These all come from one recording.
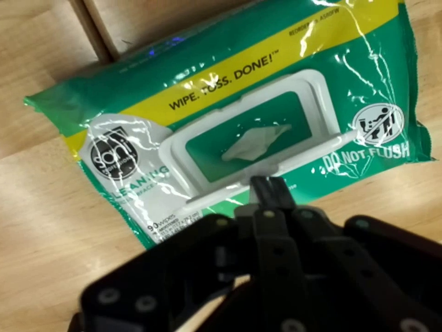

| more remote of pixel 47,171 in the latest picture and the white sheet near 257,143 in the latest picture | pixel 47,171 in the latest picture |
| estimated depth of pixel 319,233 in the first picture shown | 11.5 cm |
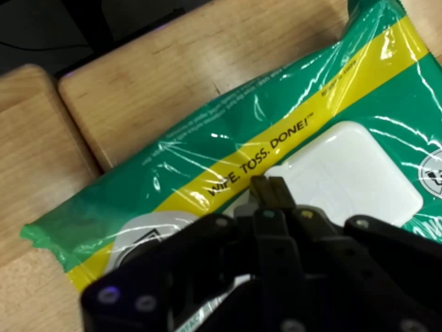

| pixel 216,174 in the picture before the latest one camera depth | 23.2 cm |
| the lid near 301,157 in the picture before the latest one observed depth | 20.9 cm |
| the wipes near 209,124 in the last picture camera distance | 16.6 cm |
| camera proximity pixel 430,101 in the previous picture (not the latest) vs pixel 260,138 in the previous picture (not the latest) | pixel 260,138 in the previous picture (not the latest) |
